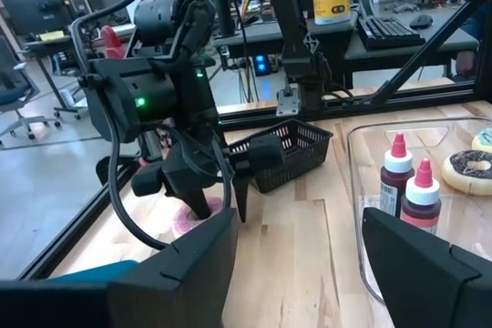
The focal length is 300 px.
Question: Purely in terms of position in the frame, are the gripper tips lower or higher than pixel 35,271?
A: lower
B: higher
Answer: B: higher

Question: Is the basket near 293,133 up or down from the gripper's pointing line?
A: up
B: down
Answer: B: down

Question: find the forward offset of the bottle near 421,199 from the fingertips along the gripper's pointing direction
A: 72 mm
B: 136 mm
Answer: B: 136 mm

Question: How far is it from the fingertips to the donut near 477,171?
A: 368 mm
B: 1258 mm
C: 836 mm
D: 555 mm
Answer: A: 368 mm

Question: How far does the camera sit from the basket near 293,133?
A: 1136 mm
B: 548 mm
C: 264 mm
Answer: B: 548 mm

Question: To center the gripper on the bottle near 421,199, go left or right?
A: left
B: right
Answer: B: right

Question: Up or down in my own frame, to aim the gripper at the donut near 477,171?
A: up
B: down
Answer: B: down

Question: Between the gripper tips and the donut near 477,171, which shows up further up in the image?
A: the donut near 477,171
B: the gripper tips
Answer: A: the donut near 477,171

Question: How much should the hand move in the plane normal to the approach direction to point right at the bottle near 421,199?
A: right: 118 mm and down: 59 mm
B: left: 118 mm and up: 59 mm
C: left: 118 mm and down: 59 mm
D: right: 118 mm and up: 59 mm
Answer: A: right: 118 mm and down: 59 mm

